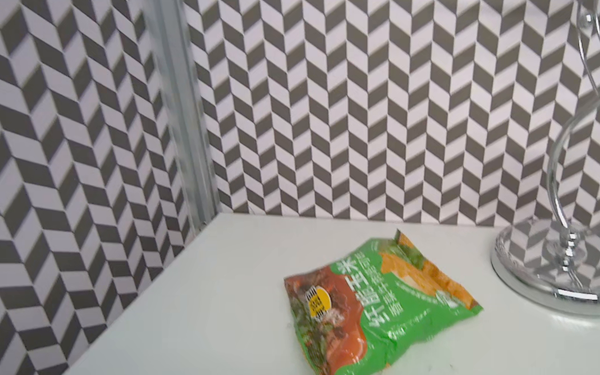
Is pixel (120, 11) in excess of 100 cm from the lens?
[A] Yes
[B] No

[B]

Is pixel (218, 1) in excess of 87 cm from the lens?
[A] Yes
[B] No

[B]

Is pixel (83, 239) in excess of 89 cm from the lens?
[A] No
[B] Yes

[A]

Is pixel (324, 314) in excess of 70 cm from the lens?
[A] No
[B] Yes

[A]

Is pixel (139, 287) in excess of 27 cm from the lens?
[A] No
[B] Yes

[B]

